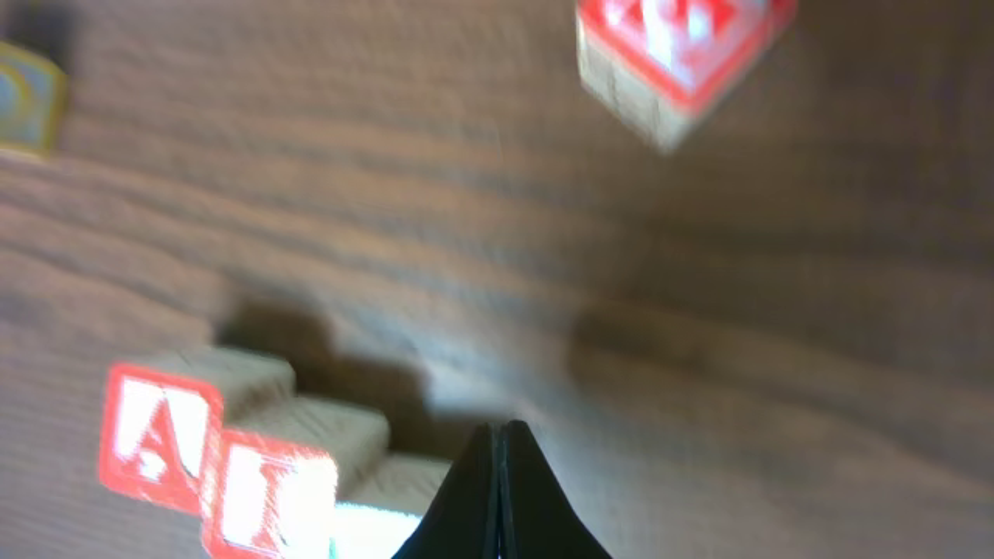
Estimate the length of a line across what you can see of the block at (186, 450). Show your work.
True size ≈ 4.1 cm
Edges: (175, 508), (207, 348)
Size in the image = √((207 - 175)² + (508 - 348)²) = 163 px
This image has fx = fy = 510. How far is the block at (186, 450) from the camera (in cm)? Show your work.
Depth = focal length × true size / size in the image = 510 × 4.1 / 163 = 12.8 cm
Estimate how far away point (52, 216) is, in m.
0.16
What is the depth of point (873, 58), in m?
0.12
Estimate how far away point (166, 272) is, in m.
0.15
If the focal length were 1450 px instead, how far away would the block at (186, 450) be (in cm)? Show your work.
Depth = focal length × true size / size in the image = 1450 × 4.1 / 163 = 36.5 cm
